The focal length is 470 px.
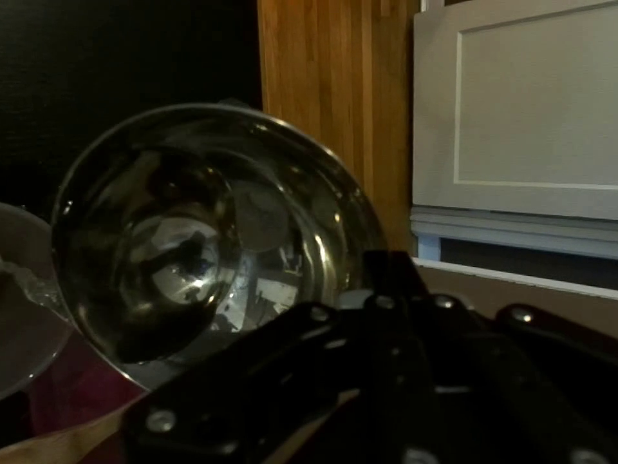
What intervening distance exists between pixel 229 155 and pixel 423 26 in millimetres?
1945

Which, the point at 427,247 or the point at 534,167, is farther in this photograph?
the point at 427,247

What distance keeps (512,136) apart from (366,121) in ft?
1.76

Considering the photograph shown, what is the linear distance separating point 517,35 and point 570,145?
0.42 meters

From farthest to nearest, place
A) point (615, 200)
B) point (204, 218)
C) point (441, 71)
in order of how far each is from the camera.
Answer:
1. point (441, 71)
2. point (615, 200)
3. point (204, 218)

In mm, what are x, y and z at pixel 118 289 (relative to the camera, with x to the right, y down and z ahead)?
(-78, 23, 192)

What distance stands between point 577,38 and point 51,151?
1.69 meters

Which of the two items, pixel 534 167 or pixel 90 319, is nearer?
pixel 90 319

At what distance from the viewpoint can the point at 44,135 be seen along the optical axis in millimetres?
385

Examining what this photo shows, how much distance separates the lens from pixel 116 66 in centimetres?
42.1

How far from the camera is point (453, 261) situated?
2.08 meters

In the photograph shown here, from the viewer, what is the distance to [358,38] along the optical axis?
5.863 feet

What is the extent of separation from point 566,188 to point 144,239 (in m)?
1.76

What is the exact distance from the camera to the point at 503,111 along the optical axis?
173.4cm

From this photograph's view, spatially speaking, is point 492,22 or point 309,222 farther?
point 492,22

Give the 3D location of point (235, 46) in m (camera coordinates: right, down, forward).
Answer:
(-0.080, -0.202, 0.514)

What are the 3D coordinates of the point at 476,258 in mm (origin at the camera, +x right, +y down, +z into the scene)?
(702, 110, 2001)

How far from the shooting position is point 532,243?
1.77 metres

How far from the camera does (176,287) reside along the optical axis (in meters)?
0.20

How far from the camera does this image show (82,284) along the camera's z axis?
18.2 cm

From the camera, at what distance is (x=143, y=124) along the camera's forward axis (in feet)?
0.56

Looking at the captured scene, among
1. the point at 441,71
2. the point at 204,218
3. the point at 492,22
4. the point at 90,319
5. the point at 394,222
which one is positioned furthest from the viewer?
the point at 394,222

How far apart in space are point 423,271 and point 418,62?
1.16m
